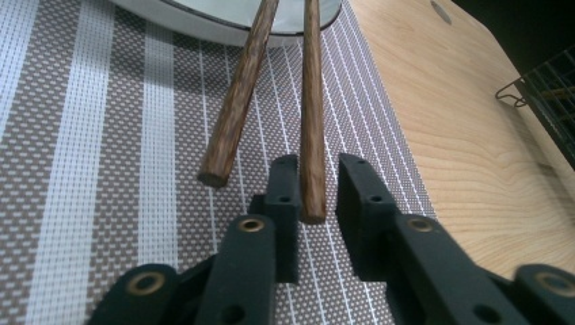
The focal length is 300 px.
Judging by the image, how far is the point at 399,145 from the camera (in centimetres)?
19.4

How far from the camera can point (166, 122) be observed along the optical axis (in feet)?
0.356

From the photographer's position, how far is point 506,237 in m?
0.219

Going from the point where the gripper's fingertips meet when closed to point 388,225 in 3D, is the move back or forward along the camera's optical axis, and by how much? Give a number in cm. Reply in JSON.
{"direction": "back", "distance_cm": 4.1}

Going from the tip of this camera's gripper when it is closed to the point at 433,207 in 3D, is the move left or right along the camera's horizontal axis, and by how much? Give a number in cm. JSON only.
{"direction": "right", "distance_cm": 8.1}

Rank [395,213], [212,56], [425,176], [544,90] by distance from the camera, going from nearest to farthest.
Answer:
1. [395,213]
2. [212,56]
3. [425,176]
4. [544,90]

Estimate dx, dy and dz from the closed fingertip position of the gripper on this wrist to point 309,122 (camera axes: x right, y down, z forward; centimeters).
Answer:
(-0.4, -1.8, -3.4)

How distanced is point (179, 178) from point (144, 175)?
1.1 centimetres

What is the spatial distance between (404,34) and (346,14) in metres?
0.094

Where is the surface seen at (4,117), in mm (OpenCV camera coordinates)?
(-80, -13, 82)

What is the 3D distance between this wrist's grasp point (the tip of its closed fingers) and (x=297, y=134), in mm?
38

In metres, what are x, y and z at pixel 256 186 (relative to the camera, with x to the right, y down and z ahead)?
(-0.012, 0.010, 0.118)

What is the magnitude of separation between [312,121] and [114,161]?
0.064 m

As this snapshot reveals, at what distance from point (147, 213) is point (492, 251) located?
21.8 cm

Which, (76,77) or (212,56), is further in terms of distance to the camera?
(212,56)

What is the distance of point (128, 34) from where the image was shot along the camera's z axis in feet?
0.384

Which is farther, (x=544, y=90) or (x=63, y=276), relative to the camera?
(x=544, y=90)

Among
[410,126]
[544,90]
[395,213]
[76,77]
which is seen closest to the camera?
[395,213]

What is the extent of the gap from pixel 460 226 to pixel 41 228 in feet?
0.692

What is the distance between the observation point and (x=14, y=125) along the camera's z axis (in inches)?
3.24

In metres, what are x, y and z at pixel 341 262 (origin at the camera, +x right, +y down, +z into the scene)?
(0.022, 0.042, 0.123)

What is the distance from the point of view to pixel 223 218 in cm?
10.4

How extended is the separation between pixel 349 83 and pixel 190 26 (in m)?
0.118

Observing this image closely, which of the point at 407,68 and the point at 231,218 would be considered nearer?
the point at 231,218

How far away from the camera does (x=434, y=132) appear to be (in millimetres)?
235

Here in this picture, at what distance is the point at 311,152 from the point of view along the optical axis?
7.4 centimetres

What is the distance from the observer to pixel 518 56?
100.8cm
